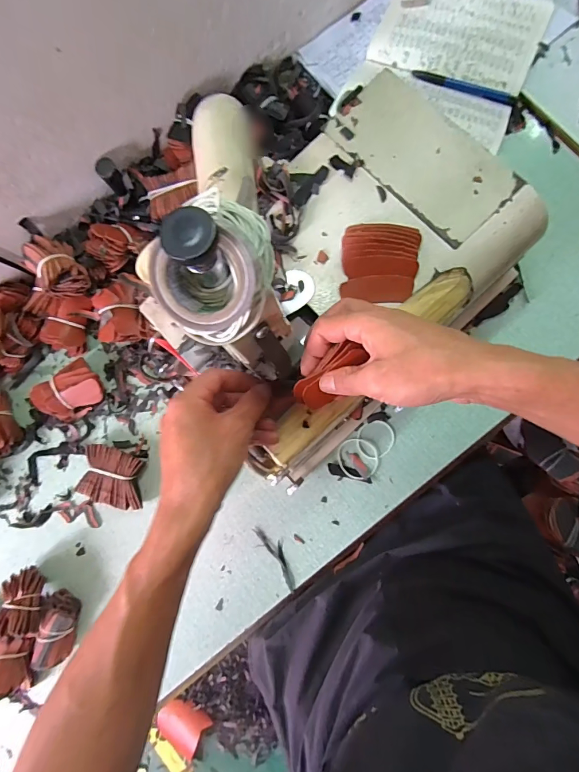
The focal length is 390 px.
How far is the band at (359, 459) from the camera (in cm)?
49.0
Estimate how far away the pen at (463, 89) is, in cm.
51.5
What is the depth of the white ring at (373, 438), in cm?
49.8
